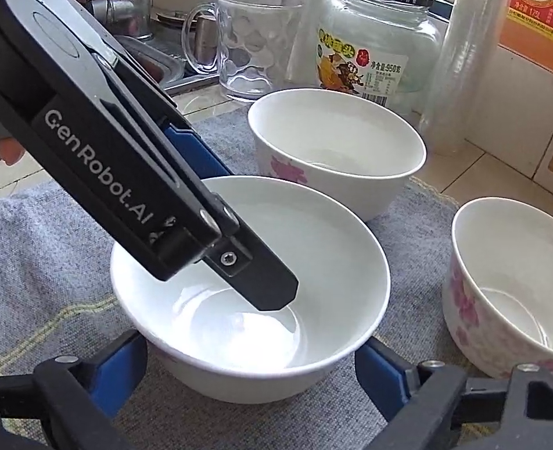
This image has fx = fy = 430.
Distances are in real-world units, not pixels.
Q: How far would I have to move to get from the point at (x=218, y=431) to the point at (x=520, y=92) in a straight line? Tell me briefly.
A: roughly 38.5 cm
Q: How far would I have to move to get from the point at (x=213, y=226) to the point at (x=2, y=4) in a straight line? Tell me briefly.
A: roughly 7.3 cm
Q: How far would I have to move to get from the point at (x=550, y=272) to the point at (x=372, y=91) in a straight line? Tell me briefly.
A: roughly 21.3 cm
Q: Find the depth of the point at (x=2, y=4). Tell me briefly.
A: Around 7.0 cm.
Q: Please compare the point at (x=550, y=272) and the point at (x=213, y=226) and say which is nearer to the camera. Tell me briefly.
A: Going with the point at (x=213, y=226).
